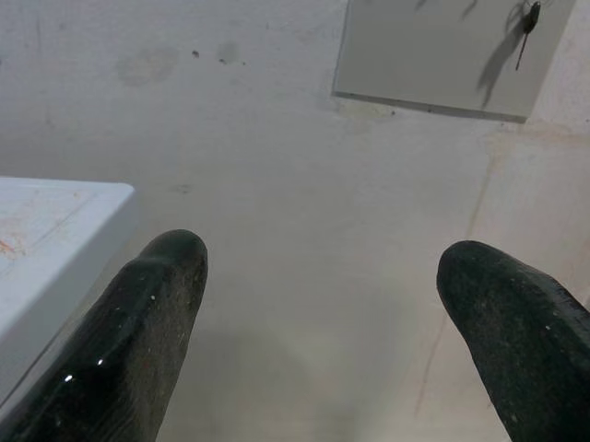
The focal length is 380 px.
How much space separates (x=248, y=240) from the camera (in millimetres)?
570

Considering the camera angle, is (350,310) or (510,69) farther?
(350,310)

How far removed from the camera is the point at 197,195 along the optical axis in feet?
1.743

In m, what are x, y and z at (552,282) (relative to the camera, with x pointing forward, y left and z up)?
(0.075, -0.051, -0.013)

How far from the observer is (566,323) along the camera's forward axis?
0.064 metres

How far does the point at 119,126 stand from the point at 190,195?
4.97 inches

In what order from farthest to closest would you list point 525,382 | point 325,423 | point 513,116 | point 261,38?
point 325,423 > point 513,116 > point 261,38 > point 525,382

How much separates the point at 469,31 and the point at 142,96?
0.421 metres

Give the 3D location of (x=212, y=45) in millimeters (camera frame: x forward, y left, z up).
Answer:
(455, 108, 210)

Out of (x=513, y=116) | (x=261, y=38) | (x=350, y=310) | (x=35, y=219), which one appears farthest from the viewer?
(x=350, y=310)

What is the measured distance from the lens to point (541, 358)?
0.066 meters

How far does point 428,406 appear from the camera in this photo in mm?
782

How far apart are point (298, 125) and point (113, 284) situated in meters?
0.456

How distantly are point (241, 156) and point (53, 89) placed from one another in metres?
0.241

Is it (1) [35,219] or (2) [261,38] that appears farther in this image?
(2) [261,38]

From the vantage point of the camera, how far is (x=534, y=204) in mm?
601

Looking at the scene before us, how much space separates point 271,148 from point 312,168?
64mm

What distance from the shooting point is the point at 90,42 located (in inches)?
17.33

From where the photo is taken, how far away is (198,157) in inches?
20.05

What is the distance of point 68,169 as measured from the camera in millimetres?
497

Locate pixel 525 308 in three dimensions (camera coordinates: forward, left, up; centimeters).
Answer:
(7.0, -4.2, -1.7)

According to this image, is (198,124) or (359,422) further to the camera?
(359,422)

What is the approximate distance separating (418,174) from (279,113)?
22.1cm
